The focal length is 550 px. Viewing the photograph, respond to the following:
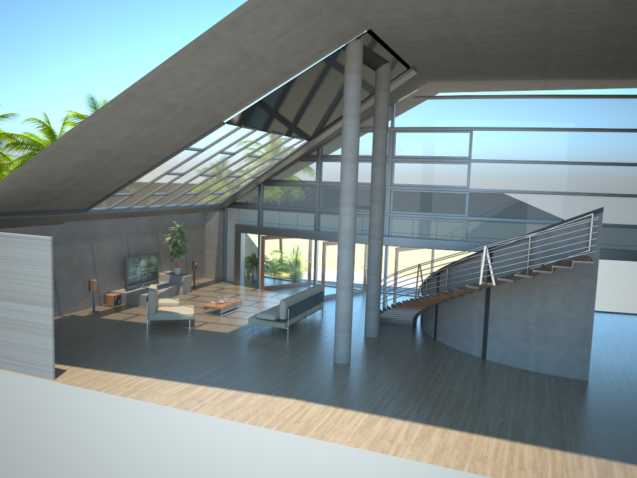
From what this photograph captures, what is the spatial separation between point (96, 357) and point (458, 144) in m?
11.8

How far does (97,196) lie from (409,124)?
375 inches

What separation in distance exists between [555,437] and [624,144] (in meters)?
10.5

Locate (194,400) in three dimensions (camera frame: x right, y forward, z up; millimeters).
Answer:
(-2218, 9858, -2885)

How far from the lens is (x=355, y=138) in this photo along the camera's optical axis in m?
11.6

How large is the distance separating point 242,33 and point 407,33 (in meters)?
4.06

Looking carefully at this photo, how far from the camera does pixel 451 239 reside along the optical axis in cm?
1733

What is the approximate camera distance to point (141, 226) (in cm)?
1827

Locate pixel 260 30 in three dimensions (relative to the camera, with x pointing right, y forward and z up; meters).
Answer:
(-0.99, 9.38, 3.55)

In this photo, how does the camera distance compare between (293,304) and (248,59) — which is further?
(293,304)

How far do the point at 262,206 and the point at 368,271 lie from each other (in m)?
7.04

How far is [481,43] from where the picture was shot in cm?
1224

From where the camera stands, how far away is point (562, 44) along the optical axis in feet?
39.6

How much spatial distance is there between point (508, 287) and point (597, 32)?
5.53 m

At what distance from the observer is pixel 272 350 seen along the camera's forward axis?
1289cm

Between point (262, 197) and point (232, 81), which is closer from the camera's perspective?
point (232, 81)

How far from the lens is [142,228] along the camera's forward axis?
1832cm

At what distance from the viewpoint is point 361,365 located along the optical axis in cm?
1204

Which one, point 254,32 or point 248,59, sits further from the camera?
point 248,59

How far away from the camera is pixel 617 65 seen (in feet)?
45.4

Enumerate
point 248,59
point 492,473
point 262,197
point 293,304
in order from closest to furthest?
point 492,473 < point 248,59 < point 293,304 < point 262,197

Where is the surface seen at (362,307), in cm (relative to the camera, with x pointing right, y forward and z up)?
(140, 1764, -220)

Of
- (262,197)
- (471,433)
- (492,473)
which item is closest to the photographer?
(492,473)
